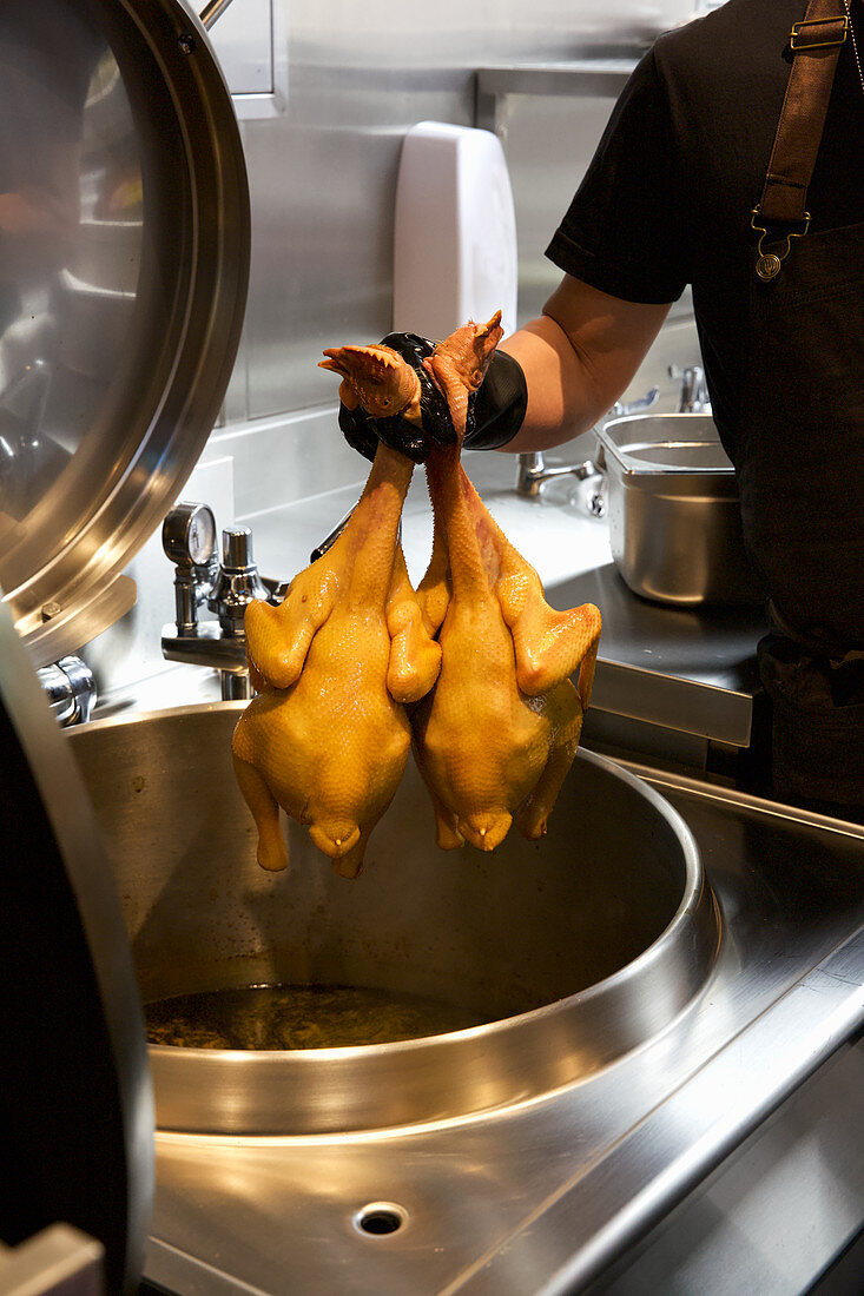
1. What's the actual width across the black rubber glove near column 435, row 411? Use a full sentence.
Measured across, the black rubber glove near column 435, row 411 comes to 0.09 m.
2. I'm about to grab the white container near column 453, row 231. How wide is it? Use a full sentence.
The width across the white container near column 453, row 231 works out to 0.16 m.
3. Compare the depth of the black t-shirt sleeve near column 630, row 203 and the white container near column 453, row 231; which is closer to the camera? Use a full sentence.
In the depth comparison of the black t-shirt sleeve near column 630, row 203 and the white container near column 453, row 231, the closer one is the black t-shirt sleeve.
4. what depth is the stainless steel pot near column 396, row 932 at
Use a full sentence.
Looking through the camera, the stainless steel pot near column 396, row 932 is about 1.98 m away.
5. In the real world, how long is the black t-shirt sleeve near column 630, row 203? Use a full sentence.
End to end, the black t-shirt sleeve near column 630, row 203 spans about 0.24 m.
